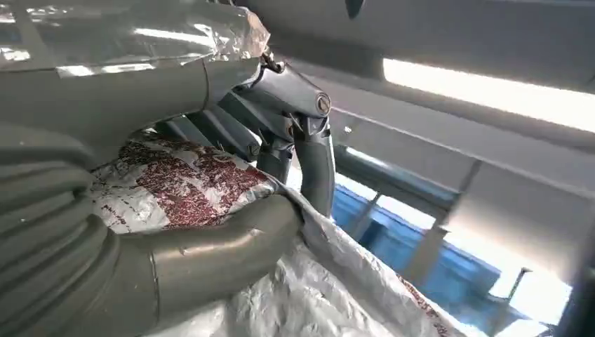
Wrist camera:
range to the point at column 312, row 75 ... 332 cm
